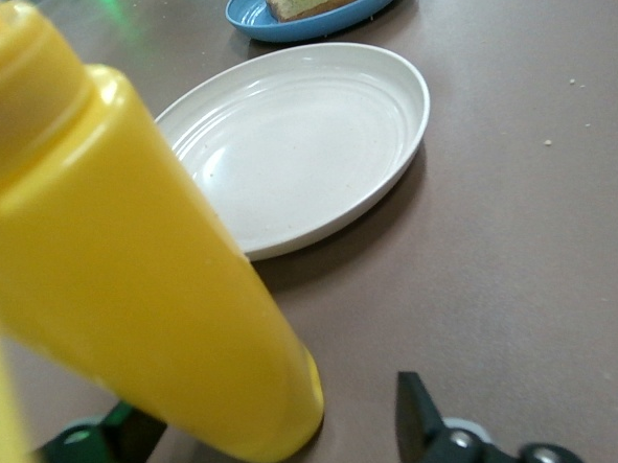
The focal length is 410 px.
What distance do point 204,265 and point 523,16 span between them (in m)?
0.332

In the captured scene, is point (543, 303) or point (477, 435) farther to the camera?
point (543, 303)

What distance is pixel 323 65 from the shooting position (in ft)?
0.978

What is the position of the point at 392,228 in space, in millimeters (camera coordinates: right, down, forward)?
(42, -2, 203)

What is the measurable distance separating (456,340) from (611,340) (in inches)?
2.09

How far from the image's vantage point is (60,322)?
0.221ft

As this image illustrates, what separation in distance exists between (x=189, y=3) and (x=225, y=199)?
44.9cm

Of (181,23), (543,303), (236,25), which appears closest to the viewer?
(543,303)

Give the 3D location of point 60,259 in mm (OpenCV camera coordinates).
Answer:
(-38, 4, 61)

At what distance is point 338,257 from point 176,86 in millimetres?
286

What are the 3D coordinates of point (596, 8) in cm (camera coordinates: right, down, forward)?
(20.2, -15.6, 28.1)

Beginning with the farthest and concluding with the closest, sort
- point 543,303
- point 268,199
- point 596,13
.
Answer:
point 596,13, point 268,199, point 543,303

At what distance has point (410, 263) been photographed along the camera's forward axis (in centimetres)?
18.7

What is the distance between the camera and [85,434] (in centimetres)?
10.6

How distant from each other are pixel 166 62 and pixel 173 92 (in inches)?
3.24

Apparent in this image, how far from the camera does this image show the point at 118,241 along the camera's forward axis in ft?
0.219

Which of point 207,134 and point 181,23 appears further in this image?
point 181,23

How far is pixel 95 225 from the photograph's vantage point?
6.3 centimetres

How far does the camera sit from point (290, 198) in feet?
0.753

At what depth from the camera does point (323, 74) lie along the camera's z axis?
0.296 metres

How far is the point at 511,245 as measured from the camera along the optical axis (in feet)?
0.587

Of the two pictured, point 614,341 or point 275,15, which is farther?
point 275,15

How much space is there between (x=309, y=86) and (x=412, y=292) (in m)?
0.185
